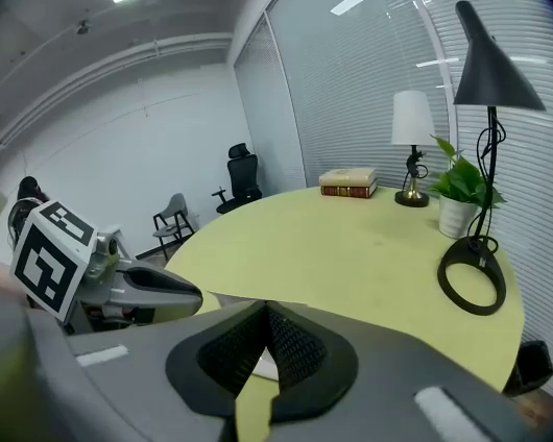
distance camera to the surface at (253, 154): 2.0 m
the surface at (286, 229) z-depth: 0.5 m
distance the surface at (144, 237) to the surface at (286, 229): 2.5 m
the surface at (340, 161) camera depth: 1.0 m
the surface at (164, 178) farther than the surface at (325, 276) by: 1.6 m
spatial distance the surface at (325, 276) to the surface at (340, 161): 0.9 m
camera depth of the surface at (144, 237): 2.0 m
